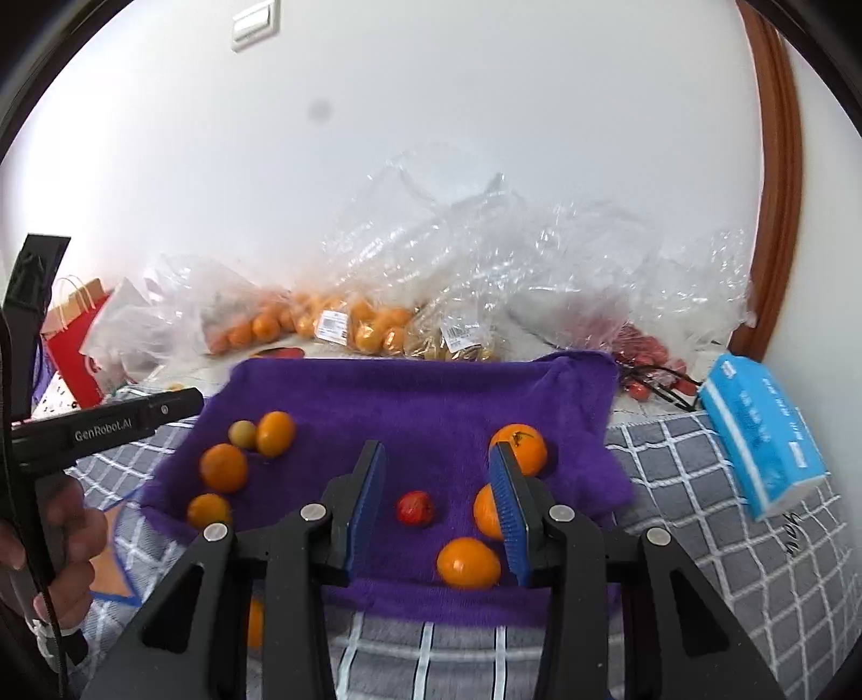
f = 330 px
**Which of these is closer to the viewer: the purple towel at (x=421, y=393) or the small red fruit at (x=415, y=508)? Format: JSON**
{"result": "small red fruit"}

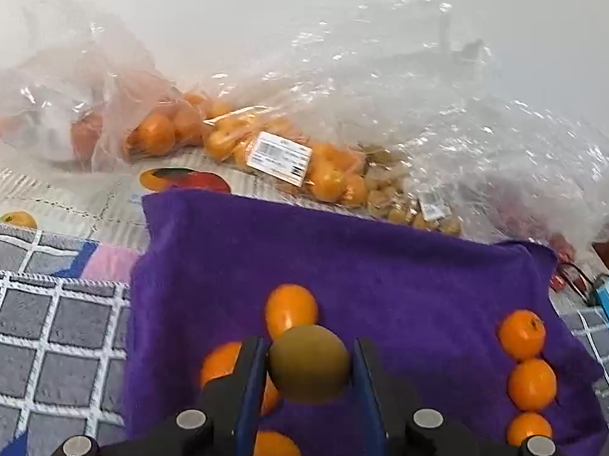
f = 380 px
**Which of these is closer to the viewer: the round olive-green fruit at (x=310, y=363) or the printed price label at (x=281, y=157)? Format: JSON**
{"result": "round olive-green fruit"}

